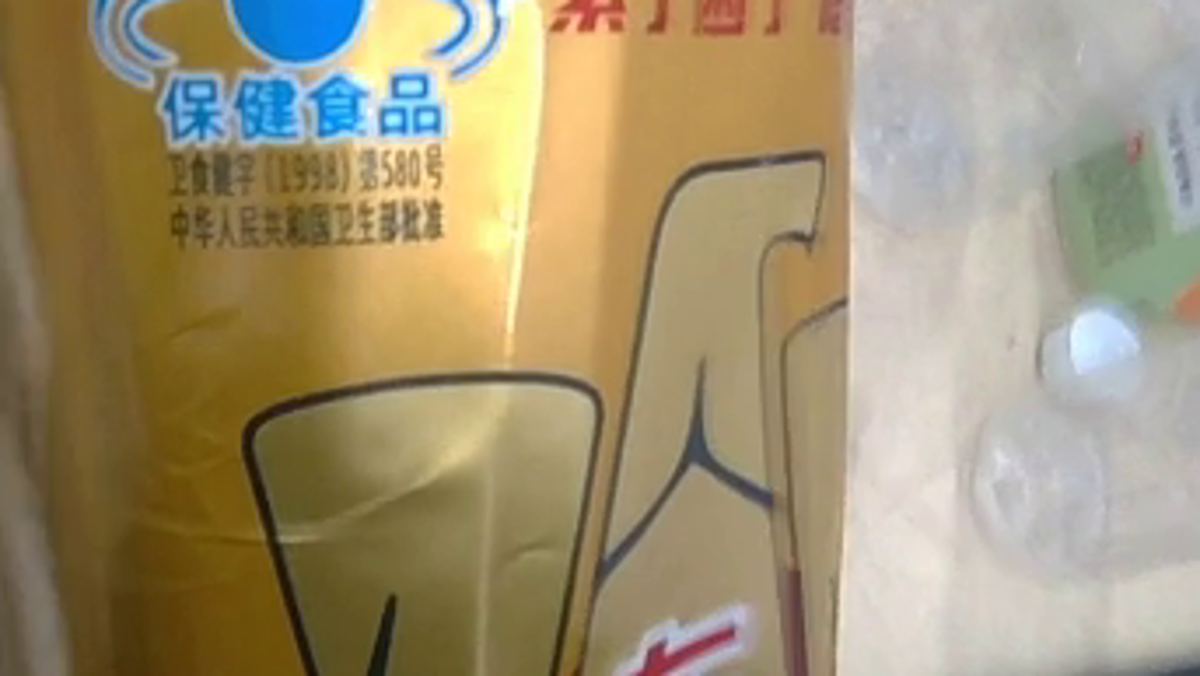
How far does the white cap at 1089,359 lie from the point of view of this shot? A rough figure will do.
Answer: 0.44 meters
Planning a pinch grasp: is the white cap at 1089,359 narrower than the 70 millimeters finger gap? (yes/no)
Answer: yes
